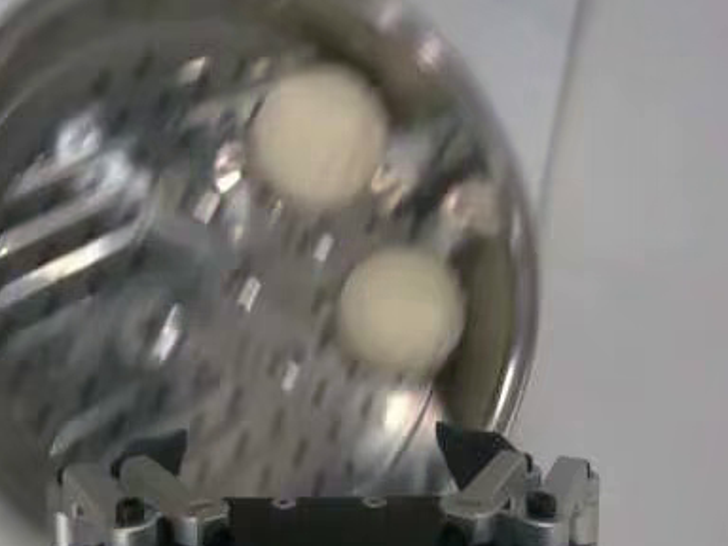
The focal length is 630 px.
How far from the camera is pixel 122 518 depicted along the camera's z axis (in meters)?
0.141

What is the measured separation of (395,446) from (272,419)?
7.5 centimetres

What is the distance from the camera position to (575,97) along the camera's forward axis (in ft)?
2.107

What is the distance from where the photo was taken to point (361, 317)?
13.69 inches

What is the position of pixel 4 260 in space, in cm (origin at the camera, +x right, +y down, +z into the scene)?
(-17.6, -0.6, 28.6)

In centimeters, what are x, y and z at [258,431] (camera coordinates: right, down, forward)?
(-5.8, 8.6, 33.2)

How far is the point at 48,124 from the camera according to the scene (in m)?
0.301

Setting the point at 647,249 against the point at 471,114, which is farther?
the point at 647,249

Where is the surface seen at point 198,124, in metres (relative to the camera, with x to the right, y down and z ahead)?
(-0.092, -0.082, 0.339)

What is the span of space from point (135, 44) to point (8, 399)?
194 millimetres

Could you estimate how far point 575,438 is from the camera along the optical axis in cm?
54.4

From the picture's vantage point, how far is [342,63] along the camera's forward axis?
0.357 metres

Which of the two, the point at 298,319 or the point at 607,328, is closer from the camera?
the point at 298,319

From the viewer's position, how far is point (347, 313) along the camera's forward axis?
13.79 inches

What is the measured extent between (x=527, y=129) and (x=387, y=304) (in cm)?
35.9

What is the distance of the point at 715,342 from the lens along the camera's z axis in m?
0.607

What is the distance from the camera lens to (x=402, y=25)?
12.83 inches

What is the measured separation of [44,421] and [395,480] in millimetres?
191

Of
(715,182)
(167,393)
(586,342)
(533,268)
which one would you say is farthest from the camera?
(715,182)

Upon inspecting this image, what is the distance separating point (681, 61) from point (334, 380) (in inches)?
19.29

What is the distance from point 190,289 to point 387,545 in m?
0.211

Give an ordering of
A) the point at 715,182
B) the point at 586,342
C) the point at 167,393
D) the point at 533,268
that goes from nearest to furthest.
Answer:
the point at 167,393 → the point at 533,268 → the point at 586,342 → the point at 715,182

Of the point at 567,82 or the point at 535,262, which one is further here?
the point at 567,82
